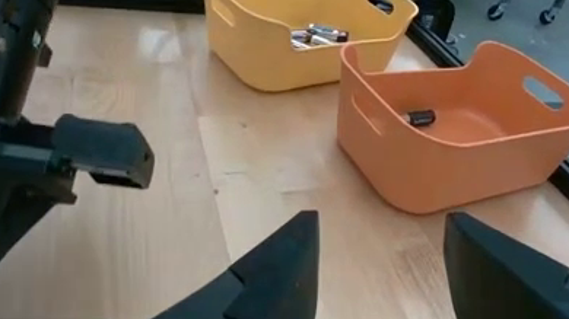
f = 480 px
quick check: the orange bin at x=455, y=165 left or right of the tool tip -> right
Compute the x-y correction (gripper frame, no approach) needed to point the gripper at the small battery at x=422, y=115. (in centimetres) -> 6.7 to the right; 7.8 down
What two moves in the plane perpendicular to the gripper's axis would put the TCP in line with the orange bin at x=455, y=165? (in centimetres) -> 6.8 to the right; 7.2 down
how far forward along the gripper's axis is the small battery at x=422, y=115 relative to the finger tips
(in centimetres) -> 34.1
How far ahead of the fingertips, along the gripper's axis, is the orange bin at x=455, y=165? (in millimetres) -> 206
